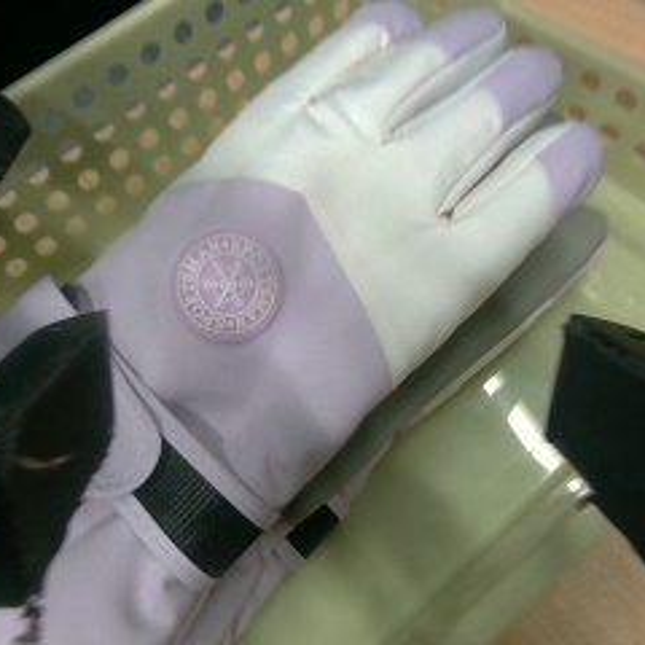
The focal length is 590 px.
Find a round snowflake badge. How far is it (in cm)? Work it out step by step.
Pixel: (229, 275)
Edges: (176, 287), (280, 287)
Size in pixels = 280 - 176 = 104 px
Actual size ~ 2.8 cm
Distance = focal length * actual size / size in pixels = 590 * 2.8 / 104 = 15.9 cm
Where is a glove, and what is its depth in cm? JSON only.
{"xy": [372, 197], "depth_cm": 16.1}
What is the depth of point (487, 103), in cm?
17.7
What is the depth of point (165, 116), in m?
0.24
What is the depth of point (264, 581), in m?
0.17
